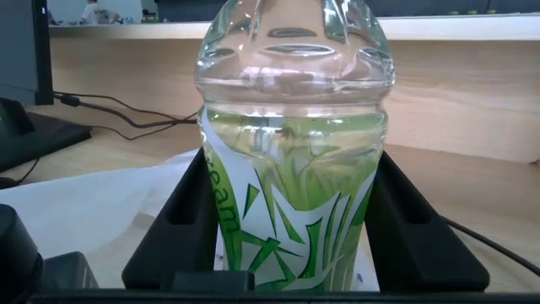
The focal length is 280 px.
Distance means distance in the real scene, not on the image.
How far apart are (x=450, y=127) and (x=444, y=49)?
0.322 ft

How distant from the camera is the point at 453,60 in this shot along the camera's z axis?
31.7 cm

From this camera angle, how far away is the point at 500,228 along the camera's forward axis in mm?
238

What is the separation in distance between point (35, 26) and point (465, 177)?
1.577ft

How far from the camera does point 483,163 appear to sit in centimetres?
33.1

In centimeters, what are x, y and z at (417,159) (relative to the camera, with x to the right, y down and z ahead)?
(19.0, 0.8, 34.9)

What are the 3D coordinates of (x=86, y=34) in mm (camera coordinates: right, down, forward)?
(-299, -194, 447)

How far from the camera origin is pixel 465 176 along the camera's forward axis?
307 mm

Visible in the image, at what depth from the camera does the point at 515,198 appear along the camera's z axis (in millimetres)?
270

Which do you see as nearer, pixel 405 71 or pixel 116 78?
pixel 405 71

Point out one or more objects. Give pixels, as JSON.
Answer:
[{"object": "bottle", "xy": [291, 169]}]

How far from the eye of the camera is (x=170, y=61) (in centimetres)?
47.8

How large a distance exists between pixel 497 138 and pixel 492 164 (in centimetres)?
3.3

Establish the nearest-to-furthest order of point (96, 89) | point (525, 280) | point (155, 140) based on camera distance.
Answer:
point (525, 280) < point (155, 140) < point (96, 89)

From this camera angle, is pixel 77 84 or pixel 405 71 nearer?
pixel 405 71

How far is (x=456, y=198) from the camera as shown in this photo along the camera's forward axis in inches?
10.87

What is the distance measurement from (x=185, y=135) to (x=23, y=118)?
0.915 ft

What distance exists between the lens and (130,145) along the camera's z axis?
41.5 centimetres
